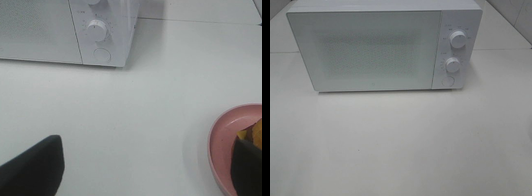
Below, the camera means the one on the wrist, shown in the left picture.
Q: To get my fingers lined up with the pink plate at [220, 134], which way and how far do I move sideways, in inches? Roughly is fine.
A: Around 5 inches to the right.
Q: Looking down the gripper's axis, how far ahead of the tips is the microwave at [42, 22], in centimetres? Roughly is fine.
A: 38 centimetres along the approach axis.
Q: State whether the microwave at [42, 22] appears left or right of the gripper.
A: Easy: left.
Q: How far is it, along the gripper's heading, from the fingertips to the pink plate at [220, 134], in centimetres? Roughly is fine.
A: Around 25 centimetres forward.
